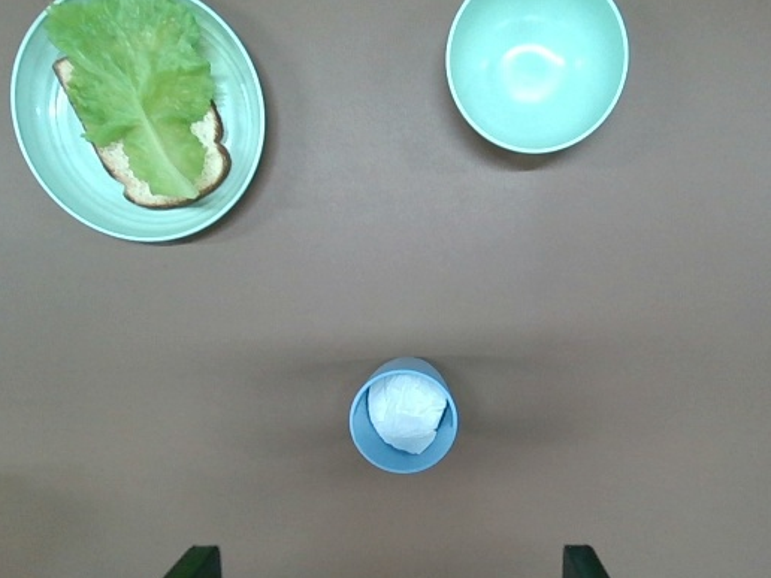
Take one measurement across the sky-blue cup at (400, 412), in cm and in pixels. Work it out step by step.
Real size ≈ 8.6 cm
Opposite edges: (378, 368), (428, 468)
Size in the image = √((428 - 378)² + (468 - 368)²) = 112 px
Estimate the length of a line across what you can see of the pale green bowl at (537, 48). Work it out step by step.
Real size ≈ 13.6 cm
Opposite edges: (446, 64), (626, 64)
Size in the image = 626 - 446 = 180 px
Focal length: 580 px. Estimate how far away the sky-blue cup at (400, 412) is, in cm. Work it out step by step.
Distance from the camera = focal length · real size / size in the image = 580 · 8.6 / 112 = 44.5 cm
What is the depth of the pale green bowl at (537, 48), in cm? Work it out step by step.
Distance from the camera = focal length · real size / size in the image = 580 · 13.6 / 180 = 43.8 cm
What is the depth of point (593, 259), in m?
0.51
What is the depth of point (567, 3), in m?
0.44
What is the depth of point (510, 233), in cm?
50.3
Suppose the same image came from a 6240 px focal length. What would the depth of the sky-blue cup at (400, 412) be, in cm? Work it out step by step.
Distance from the camera = focal length · real size / size in the image = 6240 · 8.6 / 112 = 479.1 cm
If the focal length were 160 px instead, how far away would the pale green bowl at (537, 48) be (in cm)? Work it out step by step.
Distance from the camera = focal length · real size / size in the image = 160 · 13.6 / 180 = 12.1 cm
